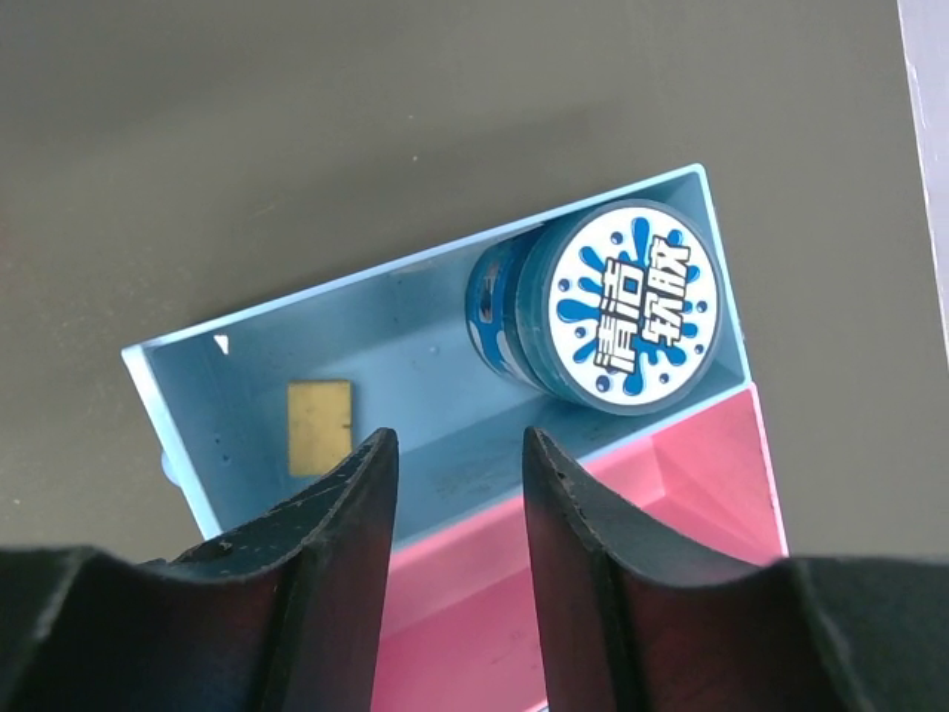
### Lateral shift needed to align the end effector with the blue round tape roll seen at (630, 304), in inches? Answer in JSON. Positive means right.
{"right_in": 2.0}

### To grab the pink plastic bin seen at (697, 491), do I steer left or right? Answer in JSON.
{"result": "right"}

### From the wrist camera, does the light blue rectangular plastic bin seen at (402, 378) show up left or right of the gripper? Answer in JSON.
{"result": "left"}

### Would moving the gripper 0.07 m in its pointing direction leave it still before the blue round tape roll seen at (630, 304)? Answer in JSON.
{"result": false}

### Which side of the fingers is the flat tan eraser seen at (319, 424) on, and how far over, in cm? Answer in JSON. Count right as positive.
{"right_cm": -5.1}

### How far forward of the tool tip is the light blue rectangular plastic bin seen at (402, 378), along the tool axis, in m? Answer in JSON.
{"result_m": 0.058}

